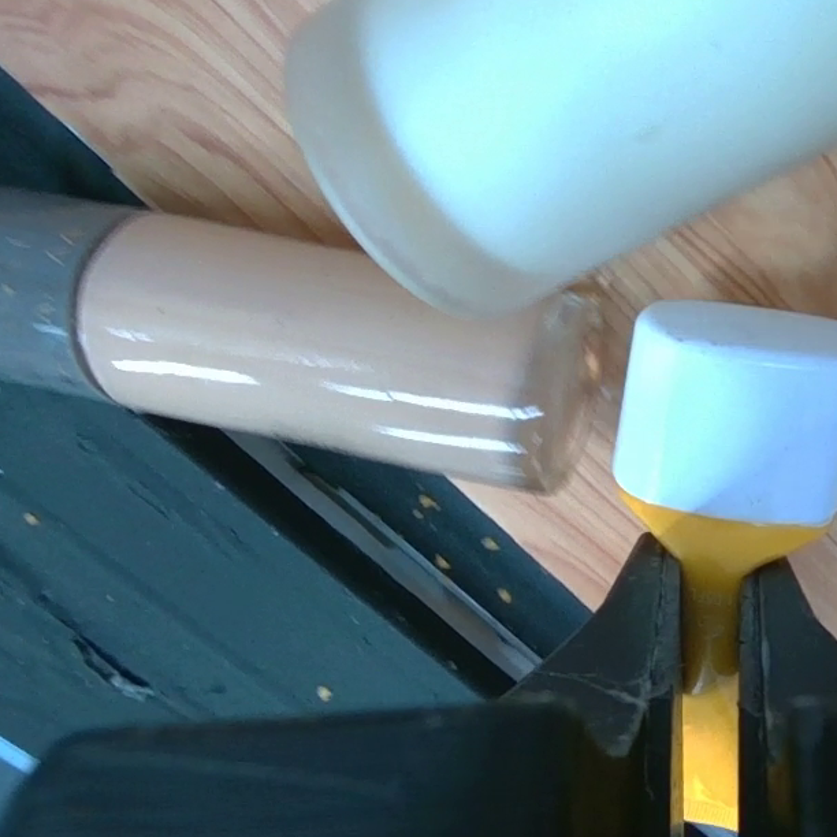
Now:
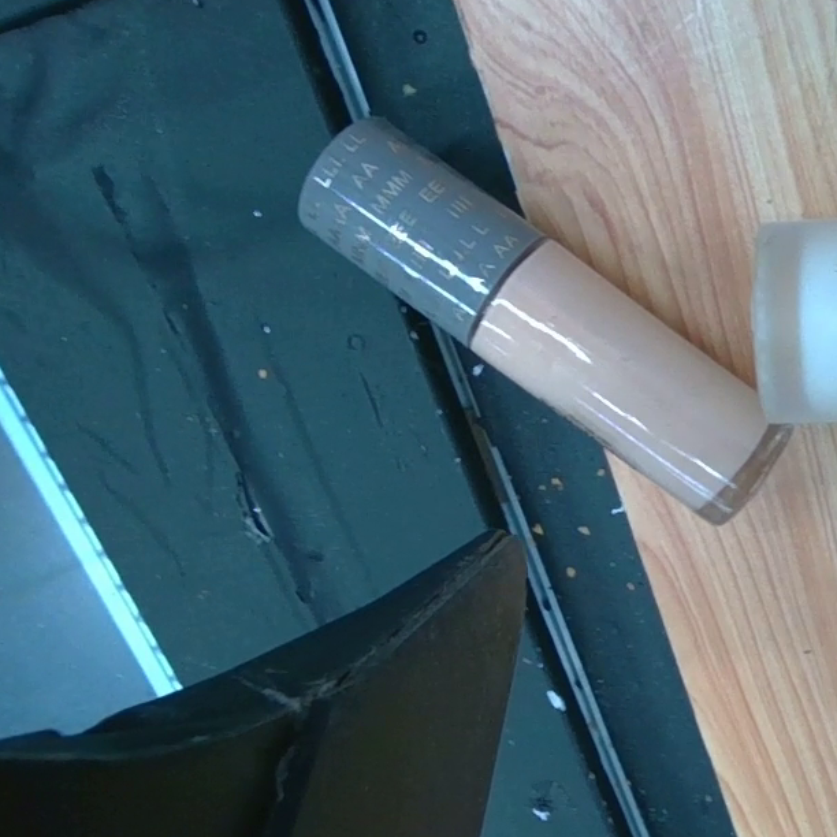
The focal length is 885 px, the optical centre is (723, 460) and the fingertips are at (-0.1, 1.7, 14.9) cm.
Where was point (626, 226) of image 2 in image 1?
[258, 151]
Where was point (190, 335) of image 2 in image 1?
out of view
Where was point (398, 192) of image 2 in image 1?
out of view
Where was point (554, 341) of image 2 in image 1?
[183, 347]
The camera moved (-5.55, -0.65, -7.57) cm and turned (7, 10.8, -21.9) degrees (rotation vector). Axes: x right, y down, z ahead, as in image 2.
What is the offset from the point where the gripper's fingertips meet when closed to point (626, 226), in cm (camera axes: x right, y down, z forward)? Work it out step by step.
Match in image 1: (258, 151)
Lens distortion: small
Corrected for the turn = (258, 151) rotated by (-7, -10.8, 21.9) degrees = (200, 49)
Disparity in x = 200 - 626 = -426 px
Pixels from centre = 200 - 723 = -523 px
Depth = (focal length × move right - pixels from centre × move ahead) / disparity = (885 × (-5.55) - (-523) × (-7.57)) / (-426) = (-4911.75 - 3959.11) / (-426) = -8870.86 / (-426) = 20.8 cm
Right of the camera = (x - centre x) × depth / focal length = (626 - 723) × 20.8 / 885 = -2.3 cm
Down from the camera = (y - centre y) × depth / focal length = (226 - 460) × 20.8 / 885 = -5.5 cm
Offset = (right, down, depth) - fingertips = (-2.3, -5.5, 20.8) - (-0.1, 1.7, 14.9) = (-2.2, -7.2, 5.9) cm
Between the fingers? no
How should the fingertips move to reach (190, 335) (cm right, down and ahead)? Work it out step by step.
Match in image 1: out of view, so can't triangulate
Depth ≈ 22.8 cm
Right of the camera ≈ -13.9 cm
Down from the camera ≈ -3.3 cm
Offset = (right, down, depth) - fingertips = (-13.9, -3.3, 22.8) - (-0.1, 1.7, 14.9) = (-13.8, -5.0, 7.9) cm
Between the fingers? no
